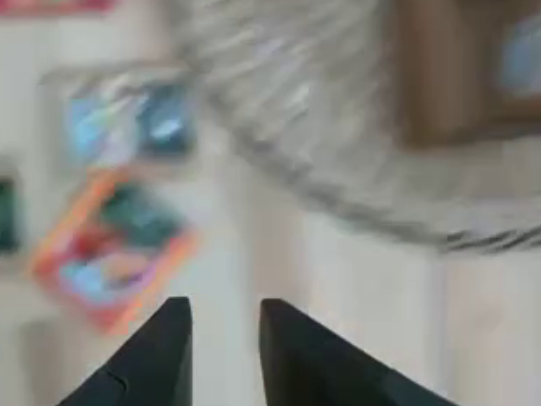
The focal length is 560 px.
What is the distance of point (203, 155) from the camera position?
316mm

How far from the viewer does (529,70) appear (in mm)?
298

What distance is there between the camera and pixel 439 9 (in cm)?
28.3

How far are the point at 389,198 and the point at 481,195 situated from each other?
5.4cm

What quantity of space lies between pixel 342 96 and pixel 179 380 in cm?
27.3

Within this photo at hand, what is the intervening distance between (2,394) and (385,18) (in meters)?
0.304

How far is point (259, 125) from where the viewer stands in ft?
1.043

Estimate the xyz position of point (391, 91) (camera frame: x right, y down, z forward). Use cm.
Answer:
(6.5, -6.2, 33.4)

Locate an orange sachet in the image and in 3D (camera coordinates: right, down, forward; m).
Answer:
(115, 245), at (-0.087, 0.024, 0.306)

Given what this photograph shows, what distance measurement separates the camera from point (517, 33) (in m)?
0.300

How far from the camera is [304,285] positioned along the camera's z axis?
0.334 meters

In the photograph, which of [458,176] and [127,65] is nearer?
[127,65]

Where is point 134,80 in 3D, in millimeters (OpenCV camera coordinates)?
(-75, -67, 304)

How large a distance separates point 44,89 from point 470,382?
30.3 centimetres

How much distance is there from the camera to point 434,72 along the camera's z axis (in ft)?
0.957

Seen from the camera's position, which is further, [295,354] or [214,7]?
[214,7]

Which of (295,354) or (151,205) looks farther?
(151,205)

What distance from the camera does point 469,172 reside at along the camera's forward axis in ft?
1.142
